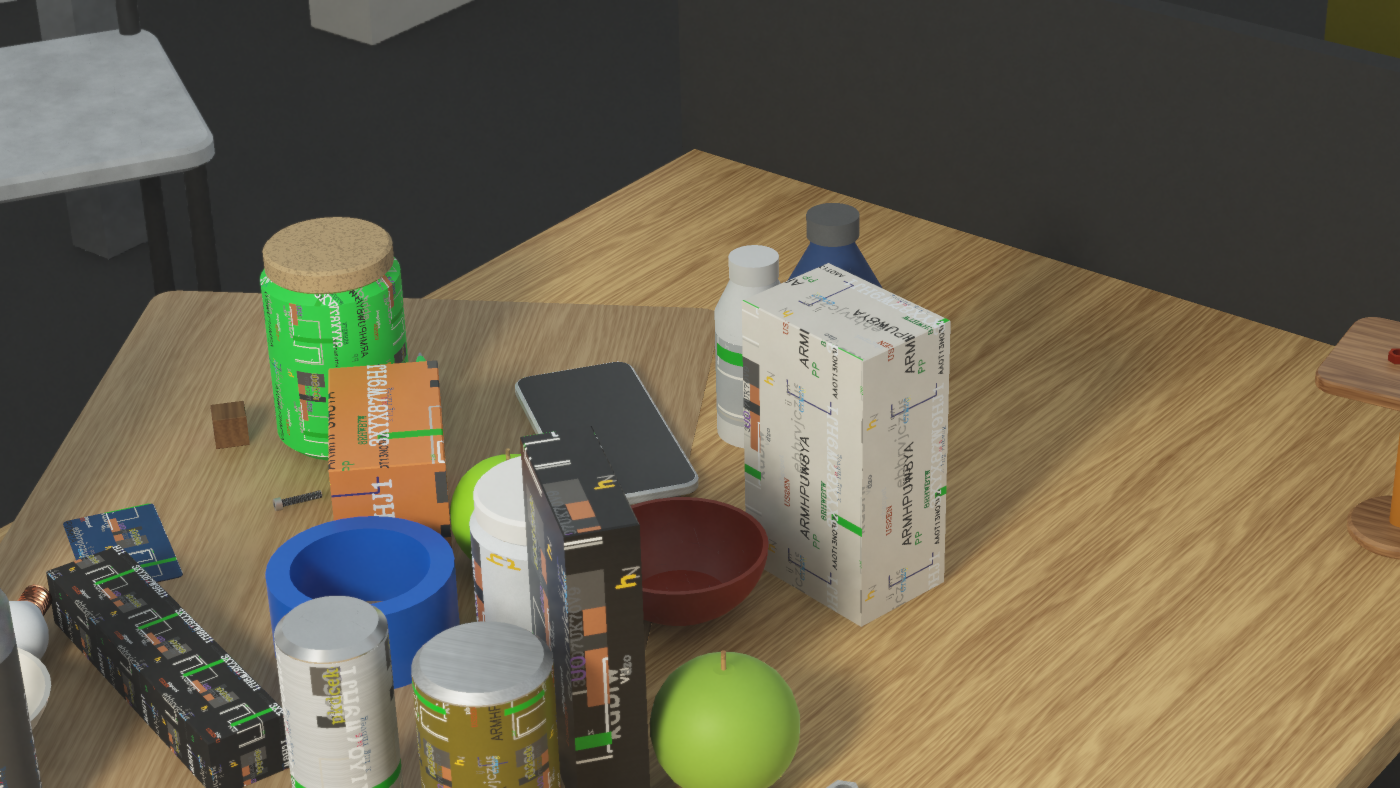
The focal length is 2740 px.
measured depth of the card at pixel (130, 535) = 1.60 metres
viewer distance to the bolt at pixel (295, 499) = 1.62 metres
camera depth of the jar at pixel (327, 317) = 1.62 metres
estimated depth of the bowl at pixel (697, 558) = 1.55 metres
